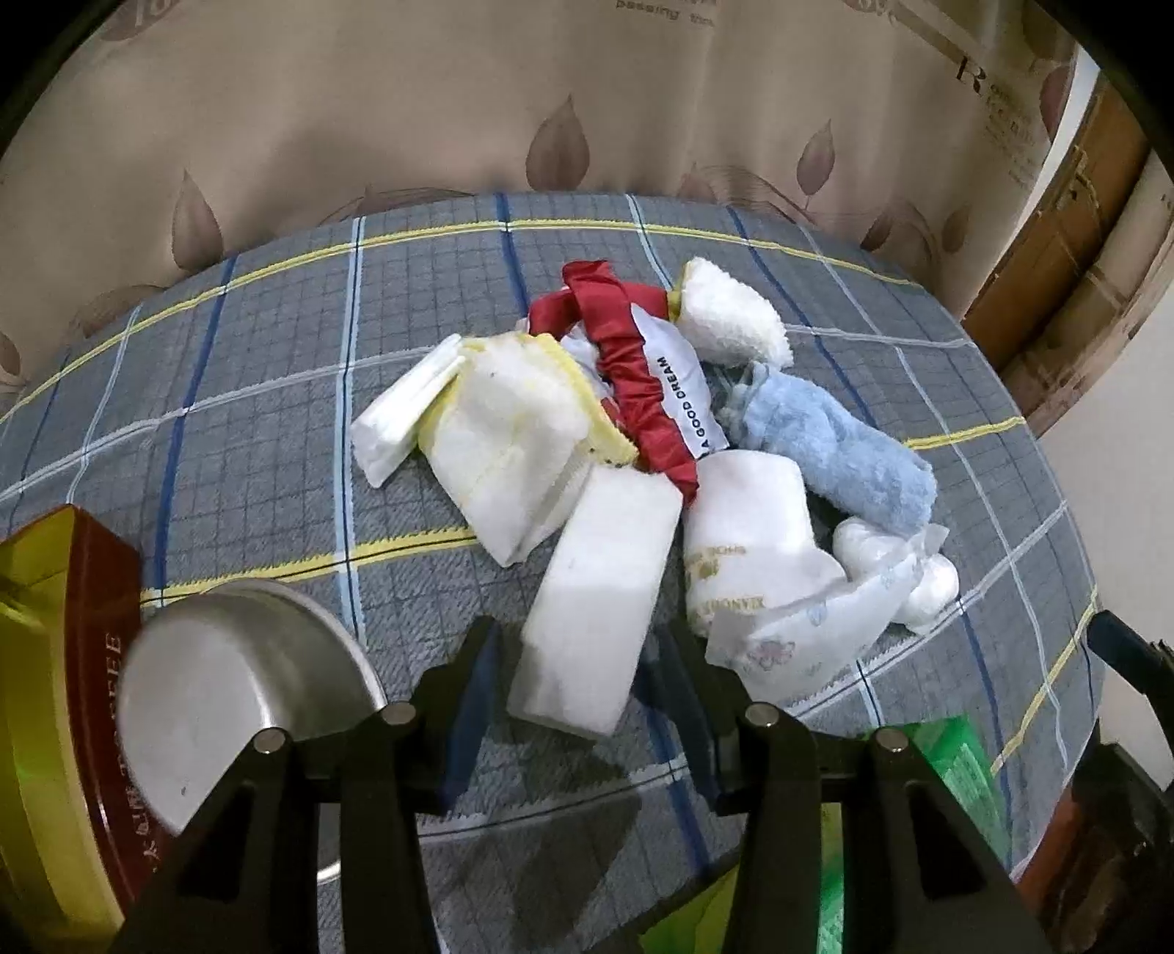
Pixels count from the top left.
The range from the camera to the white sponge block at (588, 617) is 0.100 m.
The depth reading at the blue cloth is 0.174 m.
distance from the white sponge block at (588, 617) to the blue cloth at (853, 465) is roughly 0.148 m
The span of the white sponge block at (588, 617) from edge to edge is 0.027 m.
